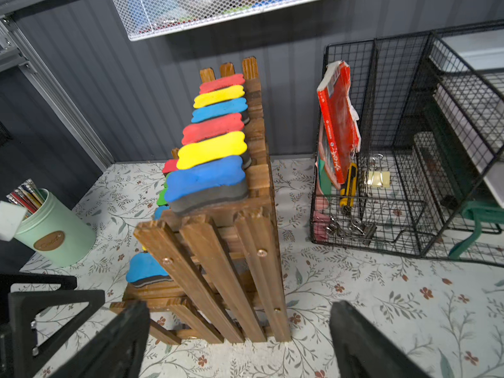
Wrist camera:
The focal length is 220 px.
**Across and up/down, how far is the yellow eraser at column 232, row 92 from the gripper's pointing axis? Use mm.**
Left by 15 mm, up by 65 mm.

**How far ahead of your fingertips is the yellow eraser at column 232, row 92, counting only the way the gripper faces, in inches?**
10.3 in.

